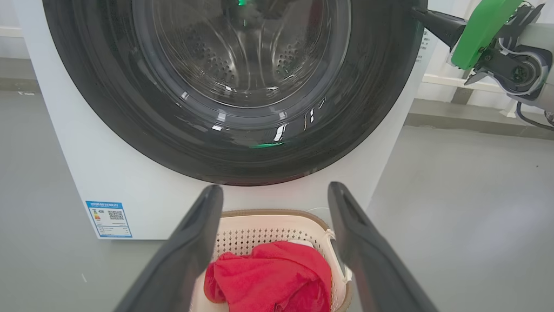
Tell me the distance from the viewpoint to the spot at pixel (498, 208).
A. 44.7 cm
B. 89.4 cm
B
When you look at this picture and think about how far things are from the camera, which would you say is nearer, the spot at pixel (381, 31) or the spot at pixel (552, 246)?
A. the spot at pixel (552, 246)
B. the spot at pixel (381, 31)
B
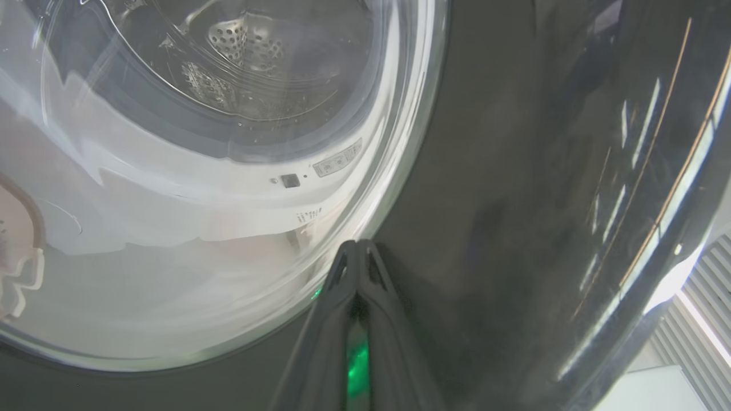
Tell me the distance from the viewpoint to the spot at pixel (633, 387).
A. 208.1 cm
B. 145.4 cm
B
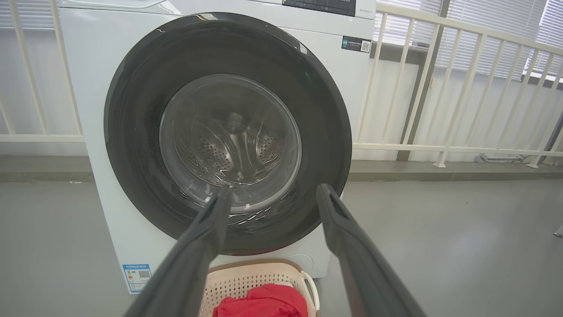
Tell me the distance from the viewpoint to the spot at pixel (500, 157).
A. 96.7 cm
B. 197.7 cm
B
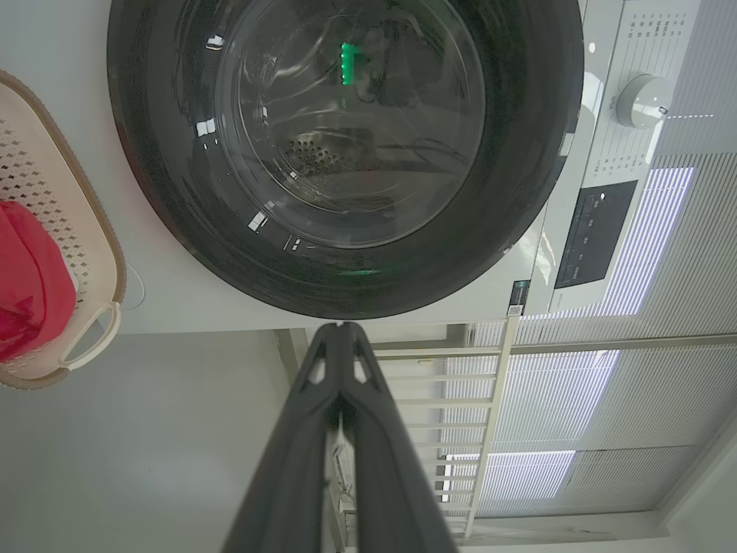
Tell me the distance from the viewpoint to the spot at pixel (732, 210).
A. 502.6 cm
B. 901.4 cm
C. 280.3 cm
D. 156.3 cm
D
